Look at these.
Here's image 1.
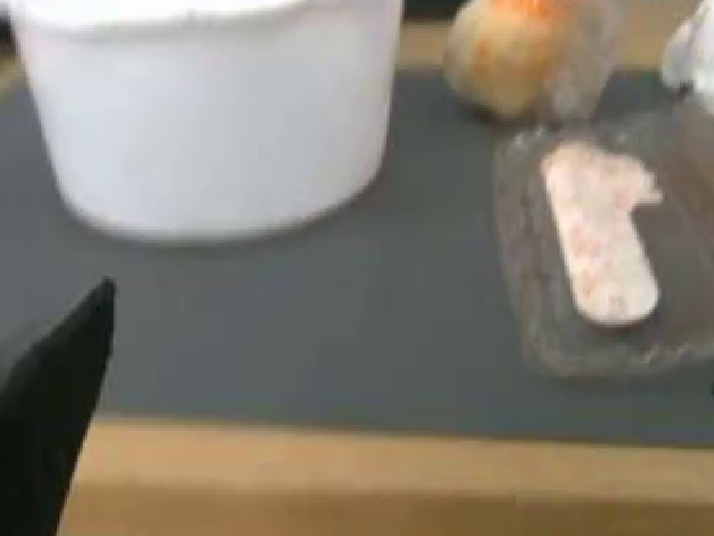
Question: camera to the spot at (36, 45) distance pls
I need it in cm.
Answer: 37.2

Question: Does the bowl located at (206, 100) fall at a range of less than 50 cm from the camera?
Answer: yep

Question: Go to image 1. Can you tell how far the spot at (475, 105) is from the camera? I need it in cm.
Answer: 53.0

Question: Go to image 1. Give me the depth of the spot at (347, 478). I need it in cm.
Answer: 26.4

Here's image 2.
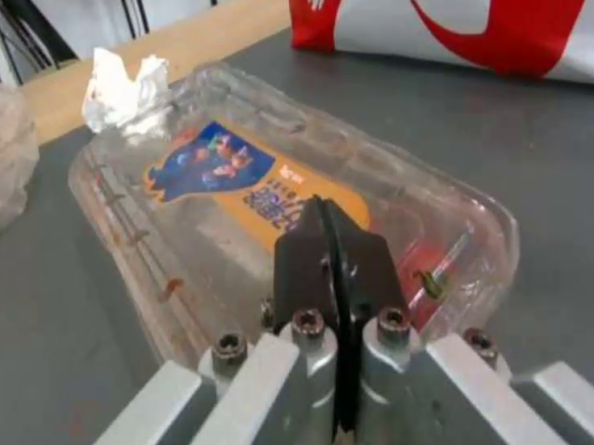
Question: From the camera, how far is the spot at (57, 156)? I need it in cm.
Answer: 31.9

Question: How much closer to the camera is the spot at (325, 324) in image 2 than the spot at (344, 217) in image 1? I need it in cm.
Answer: 32.0

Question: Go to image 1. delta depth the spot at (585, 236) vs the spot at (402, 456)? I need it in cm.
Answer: 10.1

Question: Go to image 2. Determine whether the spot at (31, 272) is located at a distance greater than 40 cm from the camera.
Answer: nope

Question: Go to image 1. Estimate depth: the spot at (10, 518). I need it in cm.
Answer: 9.4

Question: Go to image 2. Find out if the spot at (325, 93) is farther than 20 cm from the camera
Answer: yep

